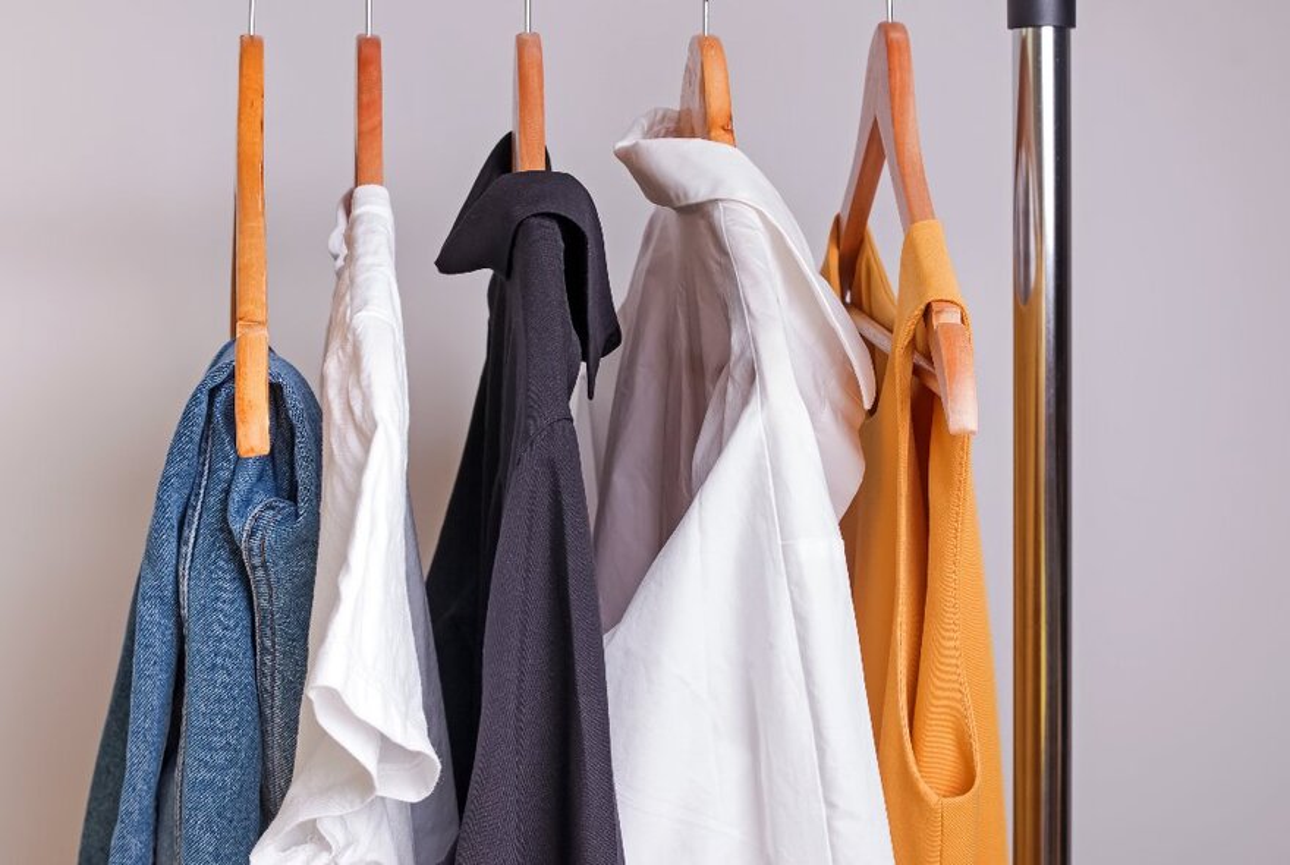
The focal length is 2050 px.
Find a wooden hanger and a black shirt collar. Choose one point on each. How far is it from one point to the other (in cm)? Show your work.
Wooden hanger: pixel (251, 258), depth ≈ 84.4 cm
Black shirt collar: pixel (500, 229), depth ≈ 82.3 cm
Offset across the image ≈ 10.4 cm
Depth offset = 84.4 − 82.3 = 2.1 cm
Total distance = √(offset across the image² + depth offset²) = √(10.4² + 2.1²) = 10.6 cm
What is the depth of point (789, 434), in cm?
82.4
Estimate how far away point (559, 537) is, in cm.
77.7
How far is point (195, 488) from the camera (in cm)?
83.5
